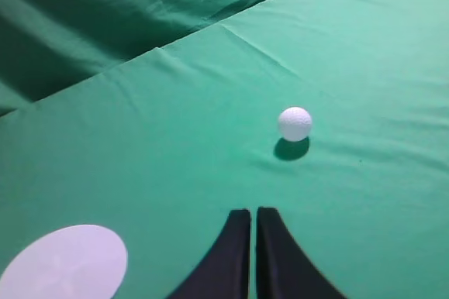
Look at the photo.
Which is at a greater distance from the camera, the round white plate at (64, 278) or the white dimpled ball at (295, 119)?
A) the white dimpled ball
B) the round white plate

A

Tell me the width of the white dimpled ball at (295, 119) in the real world.
A) 37 mm
B) 58 mm

A

What's the spatial distance between the round white plate at (64, 278) and the white dimpled ball at (295, 119)?
A) 551 mm
B) 71 mm
C) 278 mm
D) 140 mm

C

